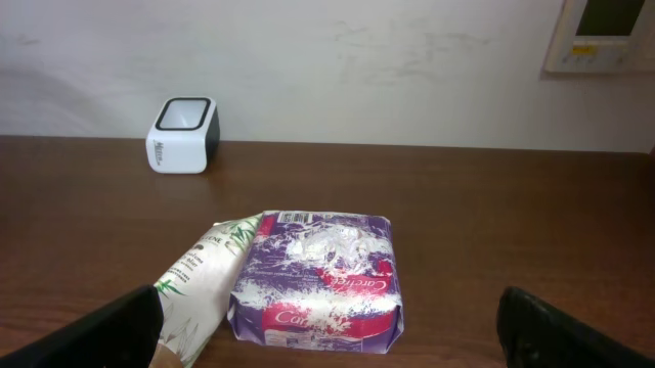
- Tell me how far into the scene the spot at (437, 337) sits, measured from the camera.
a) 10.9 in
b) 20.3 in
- a
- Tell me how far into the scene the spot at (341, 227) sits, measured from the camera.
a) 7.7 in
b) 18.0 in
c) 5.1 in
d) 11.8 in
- d
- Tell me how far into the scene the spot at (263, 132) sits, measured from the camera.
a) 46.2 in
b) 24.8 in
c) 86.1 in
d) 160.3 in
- b
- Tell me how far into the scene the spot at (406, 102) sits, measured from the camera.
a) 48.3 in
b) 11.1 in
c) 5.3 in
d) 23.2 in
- d
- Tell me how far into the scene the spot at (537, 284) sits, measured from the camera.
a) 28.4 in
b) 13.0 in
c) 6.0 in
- b
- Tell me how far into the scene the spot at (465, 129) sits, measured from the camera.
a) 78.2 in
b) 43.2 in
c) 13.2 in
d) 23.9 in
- d
